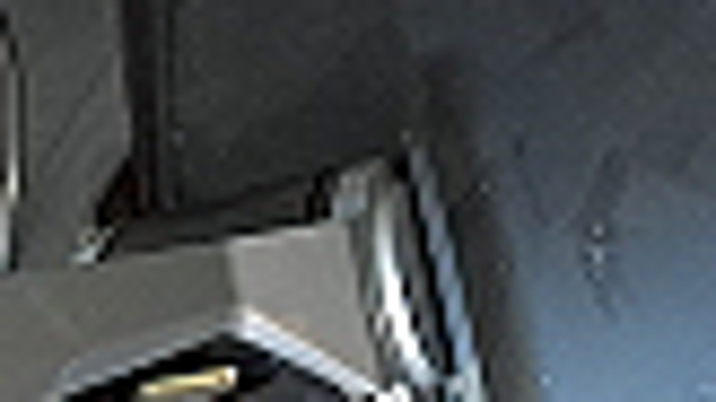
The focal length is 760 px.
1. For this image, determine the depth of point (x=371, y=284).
About 34 cm from the camera.
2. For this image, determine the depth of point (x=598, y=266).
About 39 cm from the camera.
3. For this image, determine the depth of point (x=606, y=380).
About 38 cm from the camera.
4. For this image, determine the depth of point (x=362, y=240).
About 34 cm from the camera.
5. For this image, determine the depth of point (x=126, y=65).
About 51 cm from the camera.
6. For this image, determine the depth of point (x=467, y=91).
About 42 cm from the camera.
